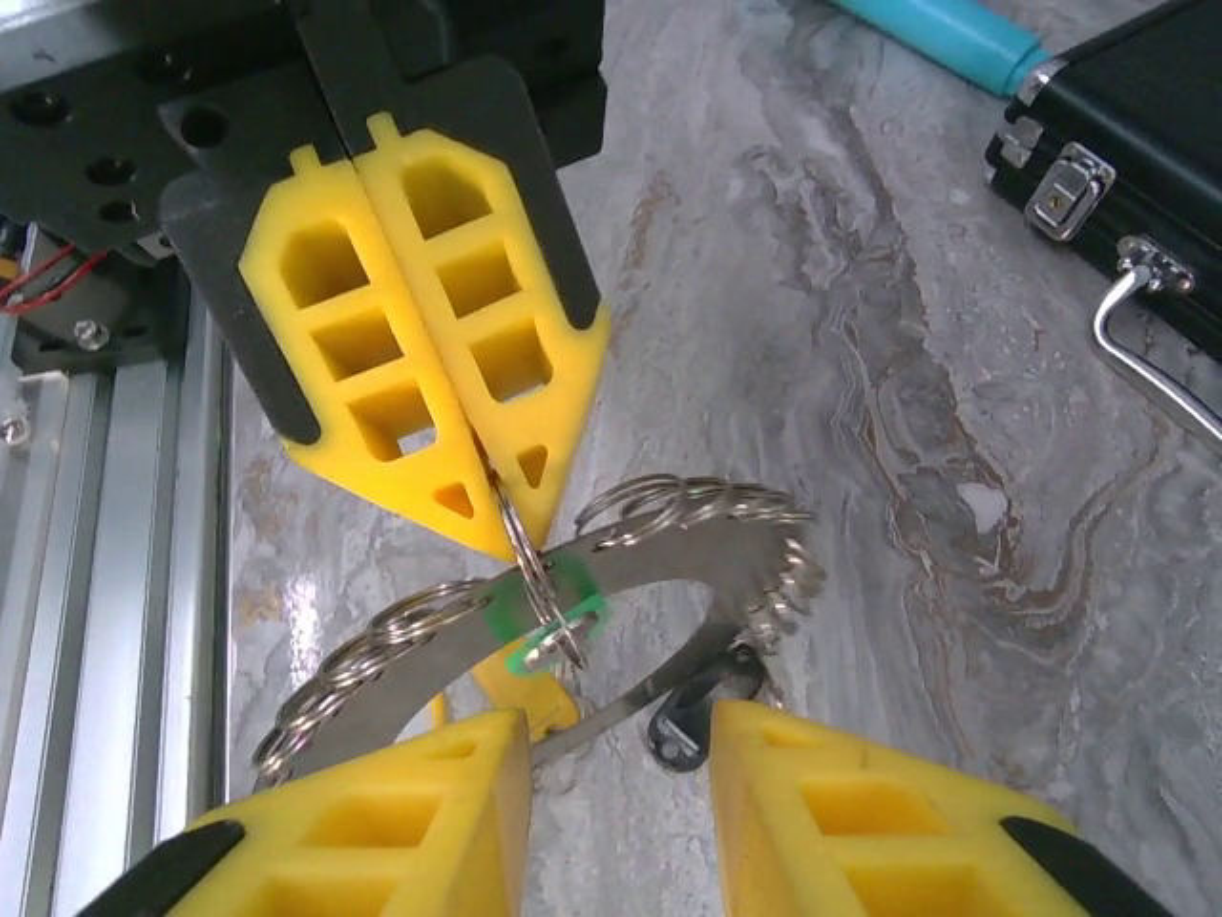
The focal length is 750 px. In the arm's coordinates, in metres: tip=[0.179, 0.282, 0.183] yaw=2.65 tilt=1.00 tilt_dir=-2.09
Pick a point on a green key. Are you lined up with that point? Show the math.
Green key: pixel (556, 616)
Spot straight below the gripper: (607, 850)
Gap right in the image ~ -0.010 m
Gap up in the image ~ 0.024 m
Image right, in the arm's axes = (cos(yaw), sin(yaw)) = (cos(2.65), sin(2.65)) = (-0.882, 0.472)
Image up, in the arm's axes = (-sin(yaw), cos(yaw)) = (-0.472, -0.882)
Move = gap right * image right + gap up * image up = -0.010 * (-0.882, 0.472) + 0.024 * (-0.472, -0.882) = (-0.003, -0.026) m
New position = tip + move = (0.179, 0.282) + (-0.003, -0.026) = (0.176, 0.256) m
Distance to move = sqrt((-0.003)**2 + (-0.026)**2) = 0.026 m
Lined up (within 0.02 m)? 0.026 >= 0.02, so no
